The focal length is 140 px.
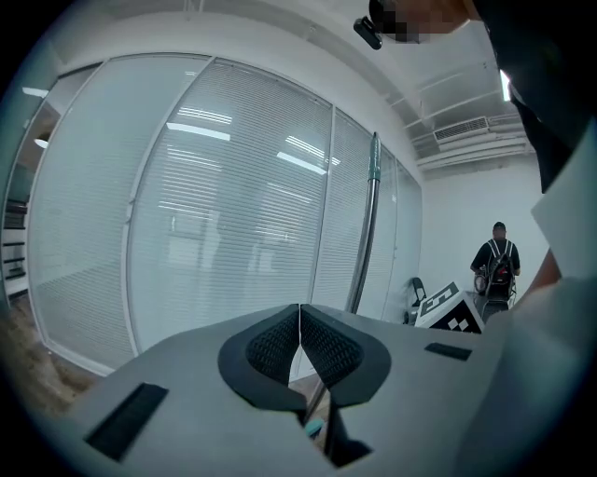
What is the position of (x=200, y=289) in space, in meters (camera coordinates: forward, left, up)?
(0.550, 0.449, -0.236)

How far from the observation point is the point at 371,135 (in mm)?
1137

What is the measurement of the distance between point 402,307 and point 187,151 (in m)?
2.595

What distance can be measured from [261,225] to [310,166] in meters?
0.486

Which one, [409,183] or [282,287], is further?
[409,183]

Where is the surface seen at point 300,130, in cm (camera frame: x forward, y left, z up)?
(79.0, -1.7, 69.9)

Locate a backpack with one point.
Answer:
[494,265]

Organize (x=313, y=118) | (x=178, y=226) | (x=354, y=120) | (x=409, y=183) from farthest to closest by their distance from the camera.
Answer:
(x=409, y=183)
(x=354, y=120)
(x=313, y=118)
(x=178, y=226)

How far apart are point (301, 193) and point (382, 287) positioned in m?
1.194

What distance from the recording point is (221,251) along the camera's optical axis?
0.601 metres

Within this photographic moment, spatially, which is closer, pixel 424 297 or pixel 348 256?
pixel 348 256

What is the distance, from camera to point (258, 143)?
668mm

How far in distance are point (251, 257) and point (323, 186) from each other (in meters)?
0.614

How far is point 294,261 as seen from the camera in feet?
2.567

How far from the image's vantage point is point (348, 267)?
0.987 metres

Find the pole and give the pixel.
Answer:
(367, 234)

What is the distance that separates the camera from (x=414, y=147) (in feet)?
5.889

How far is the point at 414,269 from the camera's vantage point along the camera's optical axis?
167.3cm

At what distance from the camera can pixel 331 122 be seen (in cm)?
91.0
